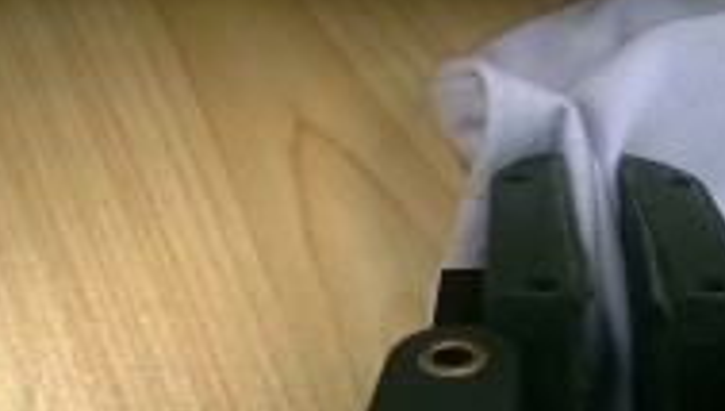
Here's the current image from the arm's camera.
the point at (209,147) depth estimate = 12.7 centimeters.
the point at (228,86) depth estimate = 13.3 centimeters.
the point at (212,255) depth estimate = 11.9 centimeters.
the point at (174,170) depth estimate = 12.6 centimeters.
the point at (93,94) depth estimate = 13.2 centimeters.
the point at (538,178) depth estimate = 9.4 centimeters.
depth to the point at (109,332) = 11.4 centimeters.
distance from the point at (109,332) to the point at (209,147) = 2.9 centimeters.
